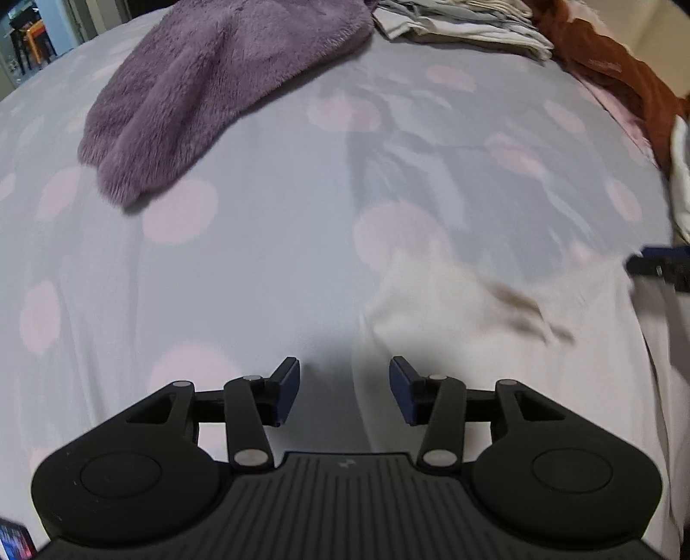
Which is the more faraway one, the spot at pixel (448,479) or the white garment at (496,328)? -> The white garment at (496,328)
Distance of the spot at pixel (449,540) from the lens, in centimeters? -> 4.0 cm
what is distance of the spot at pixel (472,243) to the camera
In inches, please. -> 9.3 in
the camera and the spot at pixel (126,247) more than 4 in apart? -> Yes
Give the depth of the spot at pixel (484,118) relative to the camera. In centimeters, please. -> 30.7 cm
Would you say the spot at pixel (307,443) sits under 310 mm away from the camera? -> Yes
